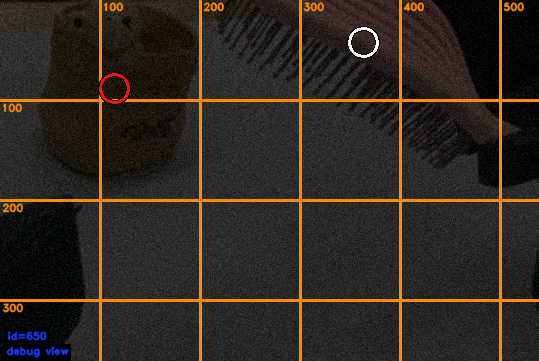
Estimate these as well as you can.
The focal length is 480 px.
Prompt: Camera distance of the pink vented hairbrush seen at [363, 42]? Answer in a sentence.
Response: Its depth is about 15.8 centimetres.

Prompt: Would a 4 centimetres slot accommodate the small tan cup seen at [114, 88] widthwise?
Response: No

